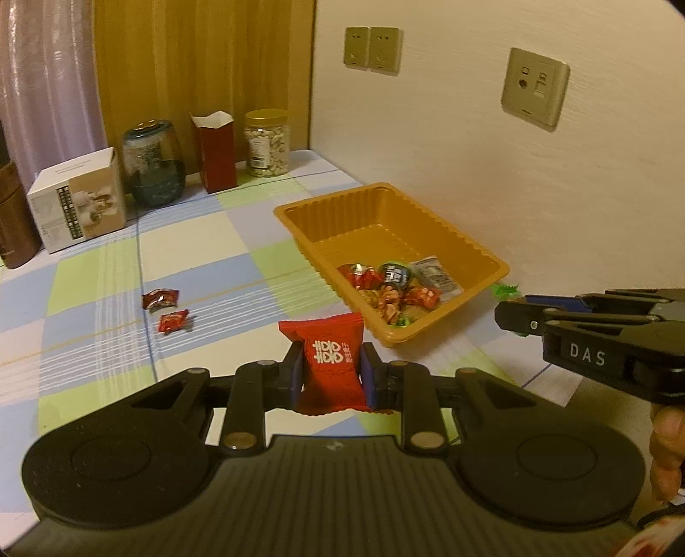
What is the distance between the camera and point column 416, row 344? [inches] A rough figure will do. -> 14 in.
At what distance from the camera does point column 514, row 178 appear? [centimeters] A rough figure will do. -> 37 cm.
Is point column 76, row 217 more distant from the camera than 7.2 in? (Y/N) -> Y.
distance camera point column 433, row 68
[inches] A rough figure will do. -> 16 in.
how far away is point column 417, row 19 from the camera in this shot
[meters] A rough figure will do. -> 0.39 m.
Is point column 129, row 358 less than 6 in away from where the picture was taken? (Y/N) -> N.
